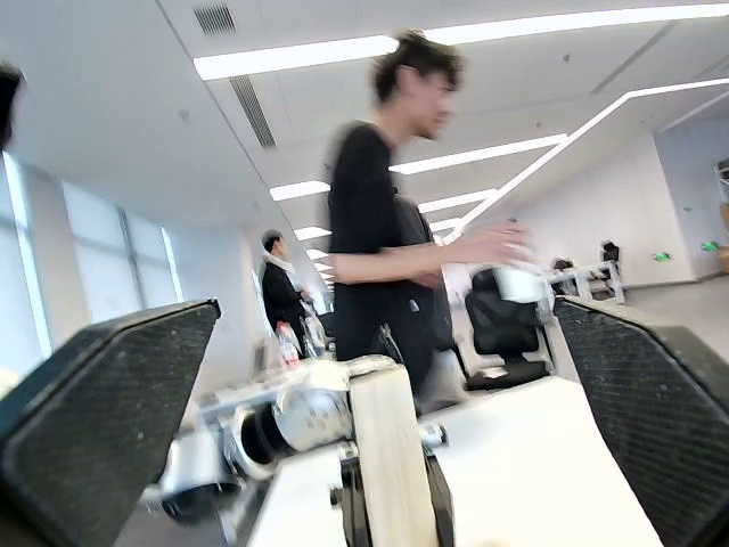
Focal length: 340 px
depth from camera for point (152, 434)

6.7 cm

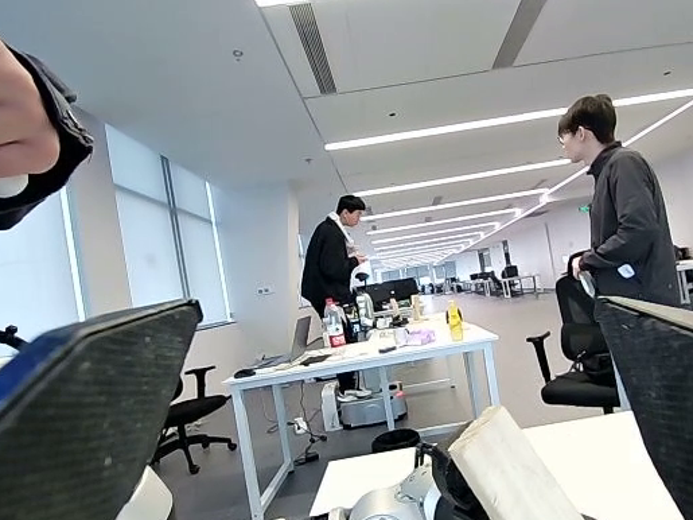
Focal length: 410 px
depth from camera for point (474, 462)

19.6 cm

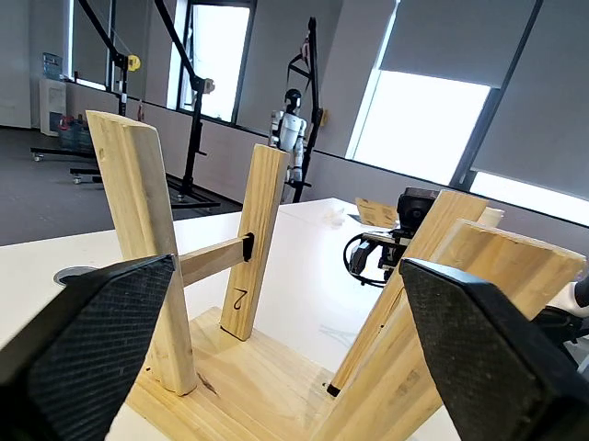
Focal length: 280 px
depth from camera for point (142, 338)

8.0 cm

